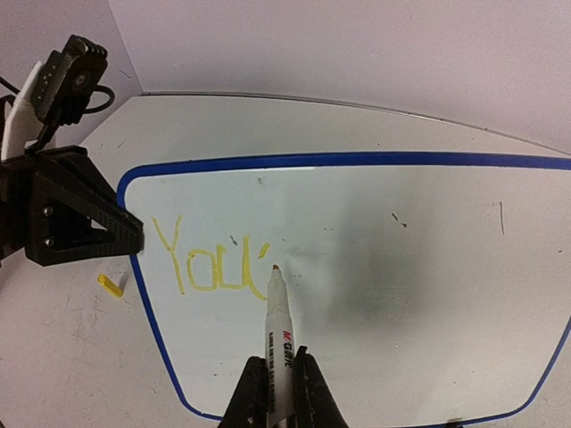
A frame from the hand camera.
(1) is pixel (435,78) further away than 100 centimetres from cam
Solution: no
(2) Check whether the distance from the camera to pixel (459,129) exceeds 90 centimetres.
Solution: no
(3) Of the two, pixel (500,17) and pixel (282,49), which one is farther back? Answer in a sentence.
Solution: Between pixel (500,17) and pixel (282,49), the object deeper in the scene is pixel (282,49).
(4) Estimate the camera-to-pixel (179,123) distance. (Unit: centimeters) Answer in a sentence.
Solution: Pixel (179,123) is at a depth of 57.8 centimetres.
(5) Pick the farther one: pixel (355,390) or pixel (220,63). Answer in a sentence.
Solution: Of pixel (355,390) and pixel (220,63), the one sitting further away is pixel (220,63).
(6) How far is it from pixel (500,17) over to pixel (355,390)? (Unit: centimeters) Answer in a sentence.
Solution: The actual distance between pixel (500,17) and pixel (355,390) is close to 52.6 centimetres.
